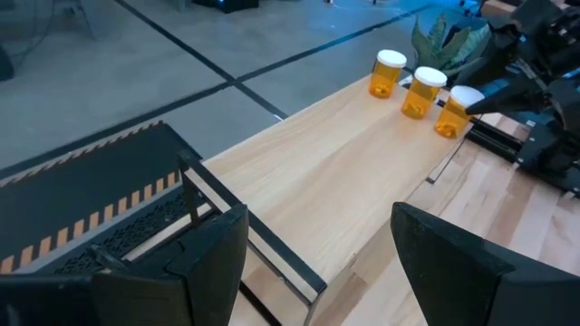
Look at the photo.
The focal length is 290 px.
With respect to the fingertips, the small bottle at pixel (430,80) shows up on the right side of the frame.
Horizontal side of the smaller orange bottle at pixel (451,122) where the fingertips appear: left
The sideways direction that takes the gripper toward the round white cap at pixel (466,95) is right.
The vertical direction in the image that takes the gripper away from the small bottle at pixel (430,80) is down.
